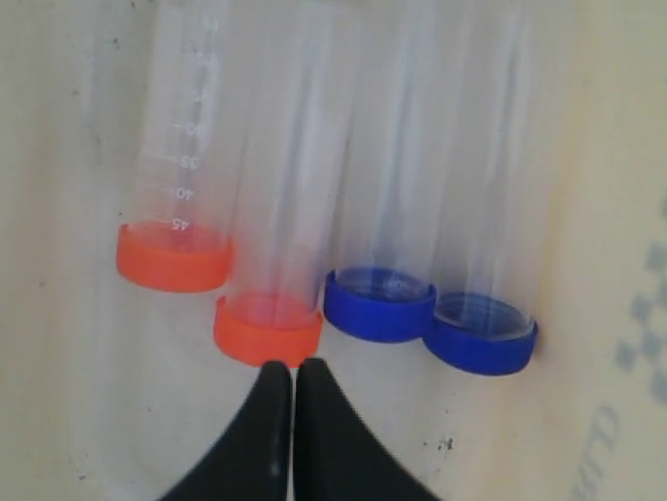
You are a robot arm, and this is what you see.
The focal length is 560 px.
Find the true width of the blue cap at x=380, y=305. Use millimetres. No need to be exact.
33mm

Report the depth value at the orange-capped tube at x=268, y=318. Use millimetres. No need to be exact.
169mm

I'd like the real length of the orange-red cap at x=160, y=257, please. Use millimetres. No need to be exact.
32mm

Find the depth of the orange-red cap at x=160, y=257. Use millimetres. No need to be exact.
159mm

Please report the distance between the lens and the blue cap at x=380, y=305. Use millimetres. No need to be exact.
162mm

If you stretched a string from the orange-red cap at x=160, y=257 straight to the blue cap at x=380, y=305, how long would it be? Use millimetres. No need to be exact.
64mm

